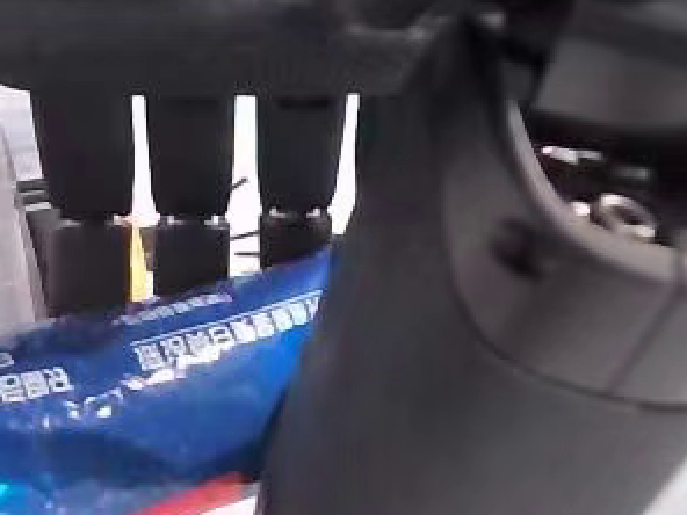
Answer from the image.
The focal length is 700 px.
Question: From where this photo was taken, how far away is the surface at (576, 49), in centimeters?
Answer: about 5.4 cm

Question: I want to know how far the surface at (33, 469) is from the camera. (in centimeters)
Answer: about 9.1 cm

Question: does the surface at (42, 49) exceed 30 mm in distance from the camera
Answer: yes

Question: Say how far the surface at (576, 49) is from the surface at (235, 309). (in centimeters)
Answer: about 7.8 cm

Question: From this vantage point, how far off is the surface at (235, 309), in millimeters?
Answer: about 119 mm

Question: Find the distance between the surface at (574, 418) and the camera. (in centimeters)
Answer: about 5.8 cm

